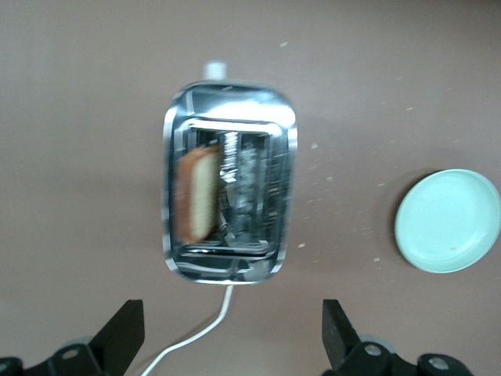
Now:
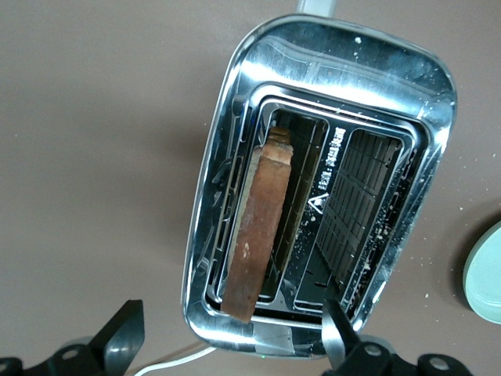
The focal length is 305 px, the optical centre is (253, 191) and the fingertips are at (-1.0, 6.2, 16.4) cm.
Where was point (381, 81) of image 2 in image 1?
[245, 106]
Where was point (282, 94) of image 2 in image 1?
[197, 121]
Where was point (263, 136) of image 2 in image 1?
[193, 145]
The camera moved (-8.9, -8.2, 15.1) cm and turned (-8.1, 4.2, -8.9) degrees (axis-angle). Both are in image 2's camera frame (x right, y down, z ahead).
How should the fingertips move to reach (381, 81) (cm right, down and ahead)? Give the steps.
Same point in image 1: (245, 106)
Lens distortion: small
Without the rotation = (245, 106) rotated by (8.1, -4.2, 8.9) degrees = (239, 55)
Parallax in x = 239 − 381 = -142 px
Pixels from centre = 239 − 253 = -14 px
Depth = (focal length × move right − pixels from centre × move ahead) ÷ parallax = (305 × (-8.9) − (-14) × 15.1) ÷ (-142) = (-2714.5 − (-211.4)) ÷ (-142) = -2503.1 ÷ (-142) = 17.6 cm
Right of the camera = (x − centre x) × depth ÷ focal length = (381 − 253) × 17.6 ÷ 305 = 7.4 cm
Down from the camera = (y − centre y) × depth ÷ focal length = (81 − 191) × 17.6 ÷ 305 = -6.3 cm
Offset = (right, down, depth) − fingertips = (7.4, -6.3, 17.6) − (-1.0, 6.2, 16.4) = (8.4, -12.5, 1.2) cm
If I closed now, would that point be between the fingertips? no
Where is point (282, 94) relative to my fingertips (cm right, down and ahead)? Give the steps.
Same point in image 1: (197, 121)
Lens distortion: small
Without the rotation = (197, 121) rotated by (8.1, -4.2, 8.9) degrees = (186, 62)
Parallax in x = 186 − 282 = -96 px
Pixels from centre = 186 − 253 = -67 px
Depth = (focal length × move right − pixels from centre × move ahead) ÷ parallax = (305 × (-8.9) − (-67) × 15.1) ÷ (-96) = (-2714.5 − (-1011.7)) ÷ (-96) = -1702.8 ÷ (-96) = 17.7 cm
Right of the camera = (x − centre x) × depth ÷ focal length = (282 − 253) × 17.7 ÷ 305 = 1.7 cm
Down from the camera = (y − centre y) × depth ÷ focal length = (94 − 191) × 17.7 ÷ 305 = -5.6 cm
Offset = (right, down, depth) − fingertips = (1.7, -5.6, 17.7) − (-1.0, 6.2, 16.4) = (2.7, -11.8, 1.3) cm
If I closed now, would that point be between the fingertips? no
